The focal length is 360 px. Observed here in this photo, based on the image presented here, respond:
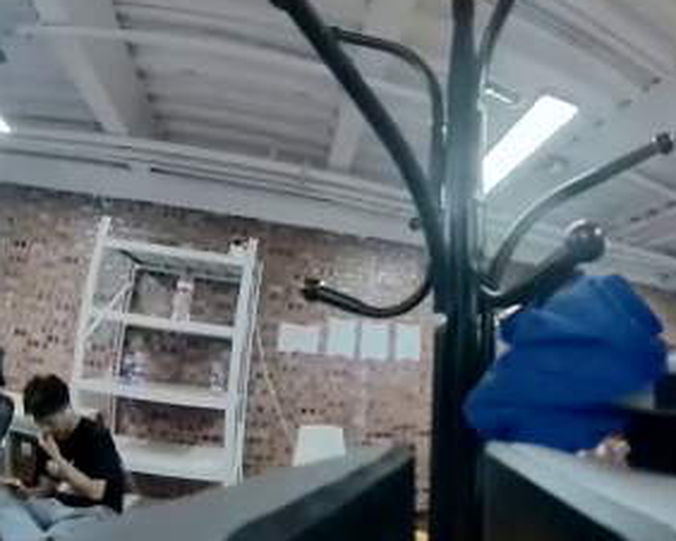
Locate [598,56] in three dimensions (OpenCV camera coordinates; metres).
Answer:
(1.251, -1.120, 1.353)

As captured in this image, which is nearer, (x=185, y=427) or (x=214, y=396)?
(x=214, y=396)

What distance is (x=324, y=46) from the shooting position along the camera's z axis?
0.18 m

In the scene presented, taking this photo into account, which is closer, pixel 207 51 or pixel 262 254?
pixel 207 51

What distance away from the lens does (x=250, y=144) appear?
282.7 centimetres

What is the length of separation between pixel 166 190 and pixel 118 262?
2.061ft

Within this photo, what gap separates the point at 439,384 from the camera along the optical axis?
22.2 centimetres

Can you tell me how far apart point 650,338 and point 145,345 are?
2787mm

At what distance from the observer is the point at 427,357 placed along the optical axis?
2.69 metres

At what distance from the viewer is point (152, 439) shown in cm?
227.6

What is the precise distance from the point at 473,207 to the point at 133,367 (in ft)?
7.23

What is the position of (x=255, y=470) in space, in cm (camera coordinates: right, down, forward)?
(-60.7, 134.5, 232.3)

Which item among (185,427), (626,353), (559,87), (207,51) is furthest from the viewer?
(185,427)

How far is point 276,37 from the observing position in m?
1.76

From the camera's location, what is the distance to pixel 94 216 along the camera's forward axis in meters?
2.61

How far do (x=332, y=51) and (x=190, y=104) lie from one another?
8.743 ft

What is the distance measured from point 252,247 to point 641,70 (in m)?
2.41

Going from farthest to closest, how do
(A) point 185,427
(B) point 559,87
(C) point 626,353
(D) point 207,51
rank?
(A) point 185,427 → (D) point 207,51 → (B) point 559,87 → (C) point 626,353

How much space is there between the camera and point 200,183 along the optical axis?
9.055 ft

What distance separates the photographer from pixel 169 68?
2.08 metres

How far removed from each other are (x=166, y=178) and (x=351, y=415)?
223.9 centimetres

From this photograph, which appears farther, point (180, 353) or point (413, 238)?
point (413, 238)

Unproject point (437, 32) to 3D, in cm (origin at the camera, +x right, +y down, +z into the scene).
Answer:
(43.3, -117.5, 152.9)
